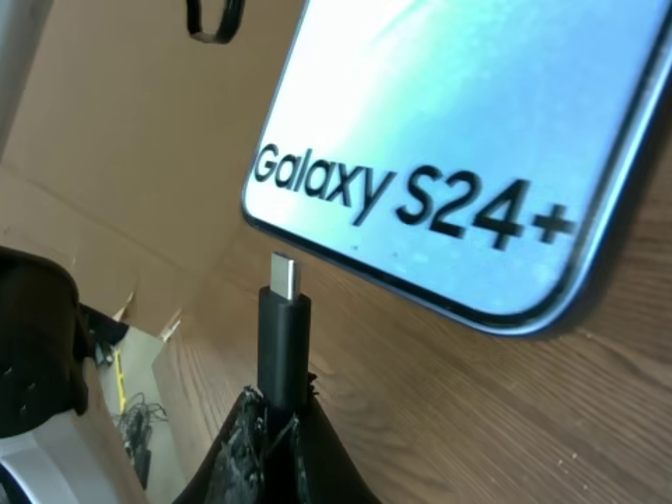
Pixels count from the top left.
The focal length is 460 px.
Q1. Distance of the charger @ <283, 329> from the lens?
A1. 0.082 m

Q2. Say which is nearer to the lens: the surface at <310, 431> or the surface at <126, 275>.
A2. the surface at <310, 431>

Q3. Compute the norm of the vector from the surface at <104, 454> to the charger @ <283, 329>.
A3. 0.247 m

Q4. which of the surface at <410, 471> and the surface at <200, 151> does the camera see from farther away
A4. the surface at <200, 151>

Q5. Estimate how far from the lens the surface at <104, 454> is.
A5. 0.261 m

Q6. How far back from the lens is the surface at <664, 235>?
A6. 0.366 m

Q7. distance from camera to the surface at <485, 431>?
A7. 0.381 m

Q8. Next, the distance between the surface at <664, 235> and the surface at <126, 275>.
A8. 0.780 m

